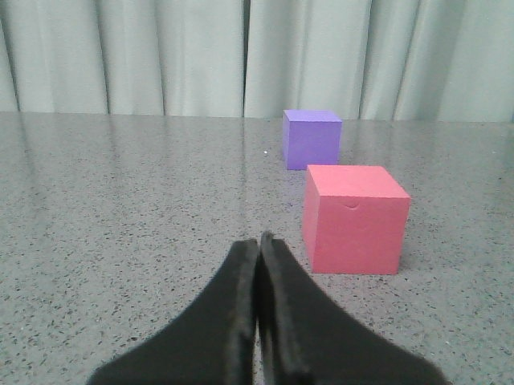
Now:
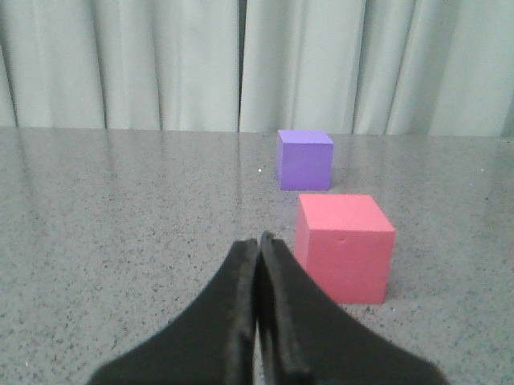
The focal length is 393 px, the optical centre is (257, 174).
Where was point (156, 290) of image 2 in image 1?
[159, 261]
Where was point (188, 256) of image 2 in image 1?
[192, 229]
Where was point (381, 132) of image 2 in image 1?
[388, 118]
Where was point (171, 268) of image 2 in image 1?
[175, 240]
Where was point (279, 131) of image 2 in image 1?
[285, 111]
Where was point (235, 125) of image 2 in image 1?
[240, 111]
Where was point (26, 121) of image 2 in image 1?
[27, 106]
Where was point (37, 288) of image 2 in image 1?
[35, 258]
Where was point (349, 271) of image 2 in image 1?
[361, 239]
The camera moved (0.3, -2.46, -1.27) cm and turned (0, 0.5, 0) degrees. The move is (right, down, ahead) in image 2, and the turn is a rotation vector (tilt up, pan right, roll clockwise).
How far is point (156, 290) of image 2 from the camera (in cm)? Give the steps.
Match in image 1: (159, 261)
Lens distortion: small
Corrected for the turn = (159, 261) rotated by (0, -0.5, 0) degrees = (155, 261)
Disparity in y = 261 - 290 = -29 px
Pixels from centre = 261 - 174 = 87 px
Depth = (focal length × move down - pixels from centre × move ahead) / disparity = (393 × (-2.46) - 87 × (-1.27)) / (-29) = (-966.78 - (-110.49)) / (-29) = -856.29 / (-29) = 29.5 cm
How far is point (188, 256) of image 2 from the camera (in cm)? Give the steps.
Match in image 1: (192, 229)
Lens distortion: small
Corrected for the turn = (192, 229) rotated by (0, -0.5, 0) degrees = (188, 229)
Disparity in y = 229 - 256 = -27 px
Pixels from centre = 229 - 174 = 55 px
Depth = (focal length × move down - pixels from centre × move ahead) / disparity = (393 × (-2.46) - 55 × (-1.27)) / (-27) = (-966.78 - (-69.85)) / (-27) = -896.93 / (-27) = 33.2 cm
